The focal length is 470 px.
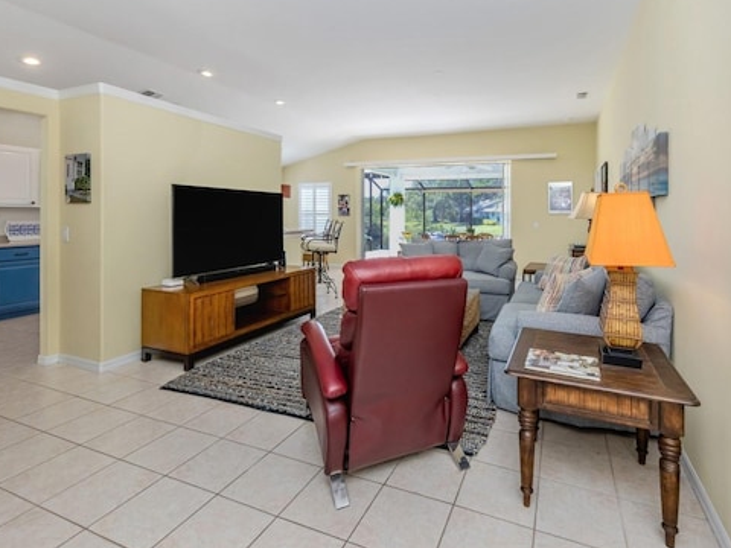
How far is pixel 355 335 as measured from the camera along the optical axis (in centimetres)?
196

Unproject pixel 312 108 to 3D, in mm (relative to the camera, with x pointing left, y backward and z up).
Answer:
(794, -6830, 2429)

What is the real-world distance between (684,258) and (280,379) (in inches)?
103

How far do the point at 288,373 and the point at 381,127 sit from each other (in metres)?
5.98

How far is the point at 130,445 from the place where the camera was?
97.2 inches

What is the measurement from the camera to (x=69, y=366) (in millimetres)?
3722

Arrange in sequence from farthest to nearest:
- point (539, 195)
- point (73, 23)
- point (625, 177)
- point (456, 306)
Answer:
point (539, 195) > point (625, 177) > point (73, 23) > point (456, 306)

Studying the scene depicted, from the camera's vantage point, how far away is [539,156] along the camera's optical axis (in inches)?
345

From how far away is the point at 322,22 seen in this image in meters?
3.90

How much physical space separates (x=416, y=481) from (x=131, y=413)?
183 cm

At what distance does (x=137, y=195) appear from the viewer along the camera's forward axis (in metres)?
3.85

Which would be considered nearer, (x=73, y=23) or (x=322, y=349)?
(x=322, y=349)

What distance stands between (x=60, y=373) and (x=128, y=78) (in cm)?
314

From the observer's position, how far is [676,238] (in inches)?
105

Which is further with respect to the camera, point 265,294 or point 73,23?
point 265,294

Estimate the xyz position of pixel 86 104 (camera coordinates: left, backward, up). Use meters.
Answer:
(2.21, -3.50, 1.34)

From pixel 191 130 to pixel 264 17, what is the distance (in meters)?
1.27

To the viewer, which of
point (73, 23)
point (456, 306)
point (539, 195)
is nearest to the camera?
point (456, 306)

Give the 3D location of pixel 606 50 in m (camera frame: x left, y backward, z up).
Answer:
(-2.36, -4.87, 2.21)

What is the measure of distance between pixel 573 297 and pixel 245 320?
9.70 feet

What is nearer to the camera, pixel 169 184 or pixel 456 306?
pixel 456 306

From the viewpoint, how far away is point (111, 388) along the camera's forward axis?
3259mm

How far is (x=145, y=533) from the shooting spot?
70.1 inches
